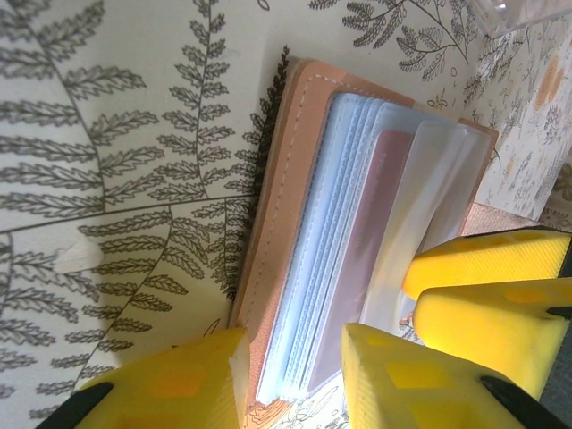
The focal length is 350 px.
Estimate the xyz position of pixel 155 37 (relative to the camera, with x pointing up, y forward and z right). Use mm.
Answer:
(28, 55, -21)

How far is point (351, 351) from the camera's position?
0.079 m

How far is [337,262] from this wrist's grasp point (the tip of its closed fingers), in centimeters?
2.4

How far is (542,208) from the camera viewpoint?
0.550m

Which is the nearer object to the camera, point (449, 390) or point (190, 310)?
point (449, 390)

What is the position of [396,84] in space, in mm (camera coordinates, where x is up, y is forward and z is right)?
(42, 111, 34)

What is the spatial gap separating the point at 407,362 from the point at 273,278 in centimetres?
3.7

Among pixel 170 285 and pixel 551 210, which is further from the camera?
pixel 551 210

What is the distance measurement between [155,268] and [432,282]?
116mm

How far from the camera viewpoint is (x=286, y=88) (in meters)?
0.076

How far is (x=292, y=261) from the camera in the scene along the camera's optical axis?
0.302ft

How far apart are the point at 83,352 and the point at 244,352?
0.036m

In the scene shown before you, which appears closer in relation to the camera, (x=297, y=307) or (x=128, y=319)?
(x=128, y=319)

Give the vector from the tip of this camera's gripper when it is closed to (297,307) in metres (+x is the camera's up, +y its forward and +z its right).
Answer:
(0.009, 0.003, 0.000)

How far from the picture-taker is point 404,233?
0.126 meters

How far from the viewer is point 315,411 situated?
0.161 metres

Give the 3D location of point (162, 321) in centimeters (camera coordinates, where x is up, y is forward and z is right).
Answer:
(-2.3, 7.6, -2.8)

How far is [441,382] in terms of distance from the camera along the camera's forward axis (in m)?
0.064

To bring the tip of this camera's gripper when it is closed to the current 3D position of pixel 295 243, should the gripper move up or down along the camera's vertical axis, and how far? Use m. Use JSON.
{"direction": "up", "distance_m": 0.027}

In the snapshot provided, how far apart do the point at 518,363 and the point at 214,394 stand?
0.252 feet

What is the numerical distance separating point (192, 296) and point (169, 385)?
2.1 cm

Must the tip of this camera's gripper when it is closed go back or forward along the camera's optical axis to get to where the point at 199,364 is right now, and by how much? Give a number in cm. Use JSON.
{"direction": "back", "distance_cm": 2.3}

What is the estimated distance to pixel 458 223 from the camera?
0.181m

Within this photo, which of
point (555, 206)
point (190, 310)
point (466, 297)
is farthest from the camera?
point (555, 206)

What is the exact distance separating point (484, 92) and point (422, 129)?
98mm

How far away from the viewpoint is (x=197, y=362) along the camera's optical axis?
0.234 ft

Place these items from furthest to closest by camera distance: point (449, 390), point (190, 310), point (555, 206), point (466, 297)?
point (555, 206) → point (466, 297) → point (190, 310) → point (449, 390)
